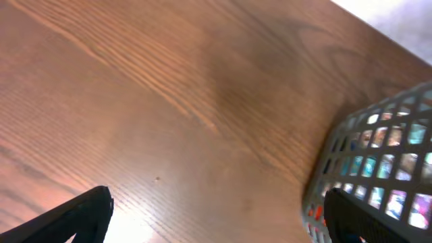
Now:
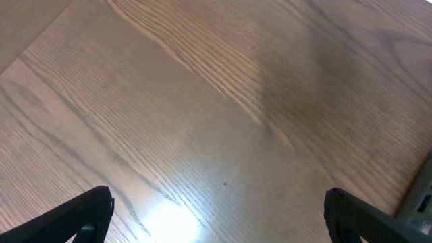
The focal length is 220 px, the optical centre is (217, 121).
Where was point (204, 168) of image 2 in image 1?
[134, 166]
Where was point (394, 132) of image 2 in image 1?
[305, 109]
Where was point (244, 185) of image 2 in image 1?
[176, 176]
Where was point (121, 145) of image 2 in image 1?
[32, 155]
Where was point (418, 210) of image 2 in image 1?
[323, 172]
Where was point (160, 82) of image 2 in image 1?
[73, 79]
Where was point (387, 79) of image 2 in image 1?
[296, 62]
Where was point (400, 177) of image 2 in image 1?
[312, 147]
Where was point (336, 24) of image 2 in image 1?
[249, 13]
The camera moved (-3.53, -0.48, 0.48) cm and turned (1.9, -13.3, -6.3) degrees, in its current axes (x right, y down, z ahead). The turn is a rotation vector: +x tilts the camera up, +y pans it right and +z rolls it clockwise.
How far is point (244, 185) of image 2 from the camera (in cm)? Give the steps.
Same point in image 1: (176, 176)
Lens distortion: small
With the camera's turn undone = (176, 176) rotated by (-1.9, 13.3, 6.3) degrees = (221, 181)
Shift in x = 221 − 244 = -23 px
Pixels from centre = 221 − 217 = 4 px
Depth = (focal length × move right − pixels from centre × move ahead) / shift = (220 × (-3.53) − 4 × 0.48) / (-23) = (-776.6 − 1.92) / (-23) = -778.52 / (-23) = 33.8 cm
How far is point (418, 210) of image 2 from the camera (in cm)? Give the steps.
Same point in image 1: (323, 172)
Lens distortion: small
With the camera's turn undone = (323, 172) rotated by (-1.9, 13.3, 6.3) degrees = (388, 205)
Shift in x = 388 − 418 = -30 px
Pixels from centre = 388 − 217 = 171 px
Depth = (focal length × move right − pixels from centre × move ahead) / shift = (220 × (-3.53) − 171 × 0.48) / (-30) = (-776.6 − 82.08) / (-30) = -858.68 / (-30) = 28.6 cm
